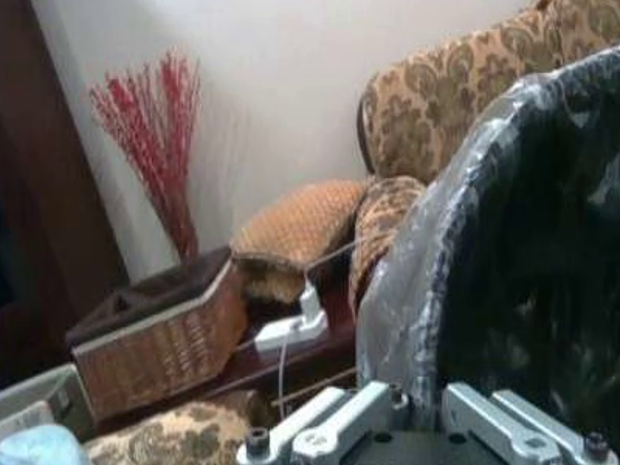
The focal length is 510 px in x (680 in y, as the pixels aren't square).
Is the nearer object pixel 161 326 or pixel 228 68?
pixel 161 326

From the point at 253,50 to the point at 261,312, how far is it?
0.83m

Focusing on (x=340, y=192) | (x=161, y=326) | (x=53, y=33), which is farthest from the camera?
(x=53, y=33)

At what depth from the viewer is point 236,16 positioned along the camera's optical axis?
6.781 feet

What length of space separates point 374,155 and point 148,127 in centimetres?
86.9

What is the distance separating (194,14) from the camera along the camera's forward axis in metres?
2.08

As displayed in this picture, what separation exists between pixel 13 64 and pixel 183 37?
0.58 meters

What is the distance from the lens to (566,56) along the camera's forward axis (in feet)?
5.58

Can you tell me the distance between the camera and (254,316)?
1728 mm

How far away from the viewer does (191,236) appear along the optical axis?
2.07 m

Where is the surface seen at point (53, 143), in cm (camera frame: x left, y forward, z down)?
(95.4, 204.5, -25.5)

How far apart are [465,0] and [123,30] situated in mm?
1379

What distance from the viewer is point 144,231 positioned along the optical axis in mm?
2269

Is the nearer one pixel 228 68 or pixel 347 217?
pixel 347 217

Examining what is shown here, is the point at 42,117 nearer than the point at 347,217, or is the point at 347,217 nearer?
the point at 347,217

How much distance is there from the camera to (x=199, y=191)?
220.5 cm

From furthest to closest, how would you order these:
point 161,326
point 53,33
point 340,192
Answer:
point 53,33, point 340,192, point 161,326

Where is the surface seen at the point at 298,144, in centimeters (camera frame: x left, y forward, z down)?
(4.4, 212.5, -27.4)

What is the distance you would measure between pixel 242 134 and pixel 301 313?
2.522ft

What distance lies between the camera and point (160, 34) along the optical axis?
211.2 cm

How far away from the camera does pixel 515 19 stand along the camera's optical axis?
173.8 centimetres

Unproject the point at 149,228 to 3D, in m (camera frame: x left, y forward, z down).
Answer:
(0.670, 2.262, -0.015)

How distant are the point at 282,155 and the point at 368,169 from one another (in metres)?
0.36
